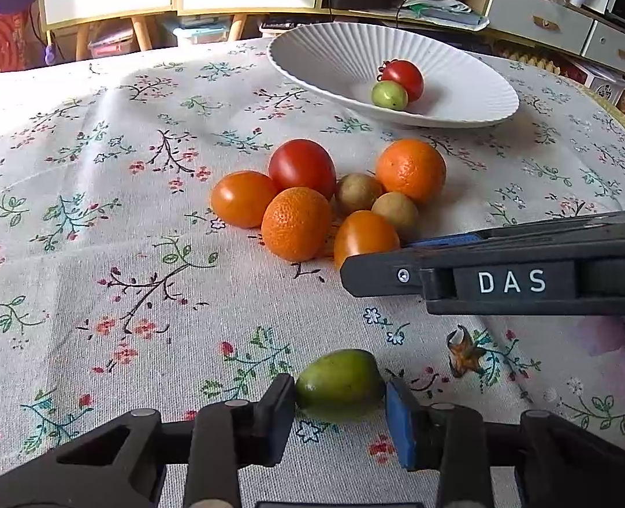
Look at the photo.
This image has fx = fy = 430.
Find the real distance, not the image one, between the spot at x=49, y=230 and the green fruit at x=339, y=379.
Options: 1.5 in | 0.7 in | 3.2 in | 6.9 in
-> 6.9 in
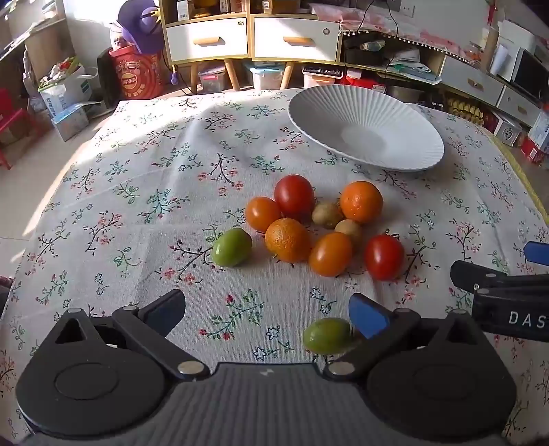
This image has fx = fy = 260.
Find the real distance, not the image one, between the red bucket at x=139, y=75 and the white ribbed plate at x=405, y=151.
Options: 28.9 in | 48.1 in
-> 48.1 in
